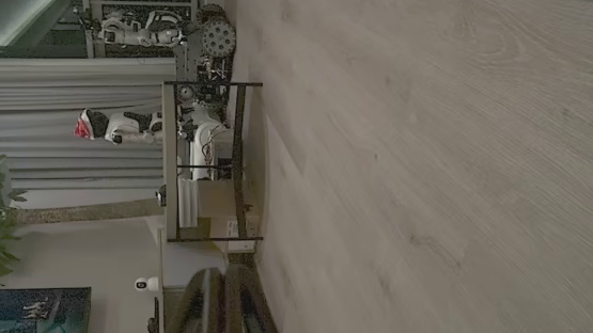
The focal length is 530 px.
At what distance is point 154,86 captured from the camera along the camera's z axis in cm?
361.3

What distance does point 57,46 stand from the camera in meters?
3.725

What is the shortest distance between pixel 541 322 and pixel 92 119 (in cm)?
312.6

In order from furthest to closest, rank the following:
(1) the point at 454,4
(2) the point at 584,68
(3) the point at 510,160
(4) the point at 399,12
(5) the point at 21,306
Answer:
(5) the point at 21,306, (4) the point at 399,12, (1) the point at 454,4, (3) the point at 510,160, (2) the point at 584,68

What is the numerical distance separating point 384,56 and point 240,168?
147.9 centimetres

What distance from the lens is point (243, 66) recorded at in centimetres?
290.1

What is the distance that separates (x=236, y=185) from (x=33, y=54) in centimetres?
224.6

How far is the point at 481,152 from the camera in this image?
33.42 inches

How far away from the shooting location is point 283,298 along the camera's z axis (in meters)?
2.137

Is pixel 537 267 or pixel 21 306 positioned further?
pixel 21 306

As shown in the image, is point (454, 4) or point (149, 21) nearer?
point (454, 4)

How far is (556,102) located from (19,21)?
3876mm

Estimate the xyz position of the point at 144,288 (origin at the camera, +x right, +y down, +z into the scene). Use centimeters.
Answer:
(-77.7, 62.8, 259.4)

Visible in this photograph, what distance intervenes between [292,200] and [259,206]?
63.4cm

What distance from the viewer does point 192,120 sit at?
3413 mm

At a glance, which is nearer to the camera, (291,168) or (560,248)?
(560,248)

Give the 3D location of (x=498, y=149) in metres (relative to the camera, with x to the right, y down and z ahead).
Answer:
(0.285, -0.022, 0.813)

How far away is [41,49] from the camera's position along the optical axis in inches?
146.54

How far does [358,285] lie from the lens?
1342mm

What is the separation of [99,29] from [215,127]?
0.937m

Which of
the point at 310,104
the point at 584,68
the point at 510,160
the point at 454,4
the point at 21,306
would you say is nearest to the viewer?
the point at 584,68

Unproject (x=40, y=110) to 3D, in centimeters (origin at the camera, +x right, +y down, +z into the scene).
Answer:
(-181.7, -40.3, 354.8)

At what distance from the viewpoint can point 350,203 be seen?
4.550ft
